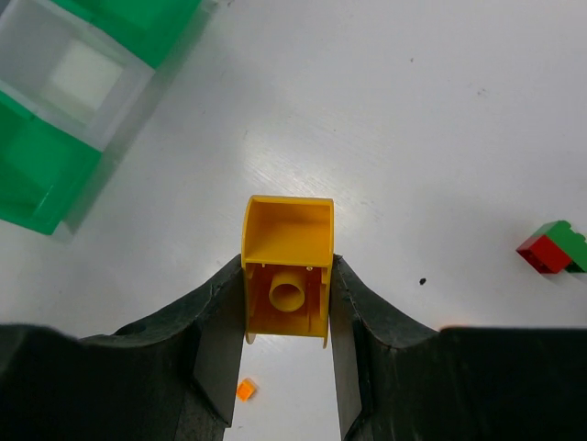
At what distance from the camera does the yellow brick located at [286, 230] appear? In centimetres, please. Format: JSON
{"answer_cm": 13.7}
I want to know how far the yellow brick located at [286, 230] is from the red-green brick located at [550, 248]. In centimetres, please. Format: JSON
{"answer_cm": 29.5}
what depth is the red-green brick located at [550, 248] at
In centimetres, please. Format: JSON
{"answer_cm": 32.0}
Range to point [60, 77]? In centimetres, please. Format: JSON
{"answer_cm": 49.5}
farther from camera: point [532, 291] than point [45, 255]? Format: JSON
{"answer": false}
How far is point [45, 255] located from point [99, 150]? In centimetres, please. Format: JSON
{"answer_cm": 16.1}
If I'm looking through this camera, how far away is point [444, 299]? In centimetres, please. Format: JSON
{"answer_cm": 36.0}
